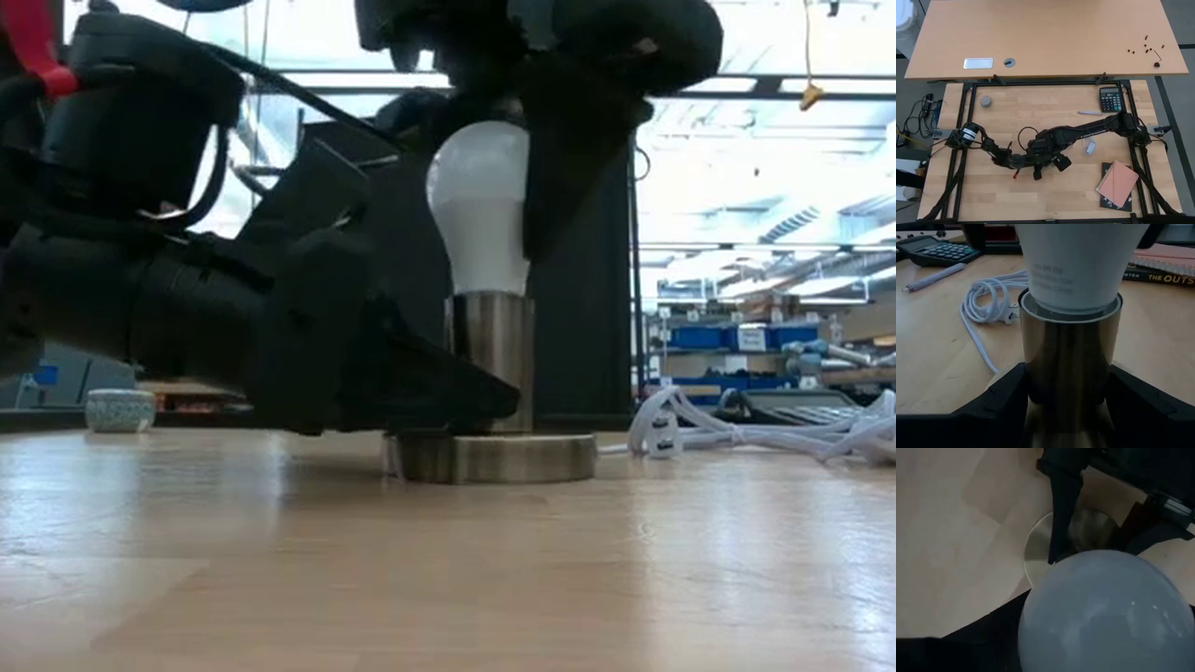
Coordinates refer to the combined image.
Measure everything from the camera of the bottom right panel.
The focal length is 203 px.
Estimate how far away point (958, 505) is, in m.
0.190
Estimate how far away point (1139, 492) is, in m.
0.201
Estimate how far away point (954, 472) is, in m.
0.183
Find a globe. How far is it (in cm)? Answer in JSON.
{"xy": [1106, 613], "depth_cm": 6.1}
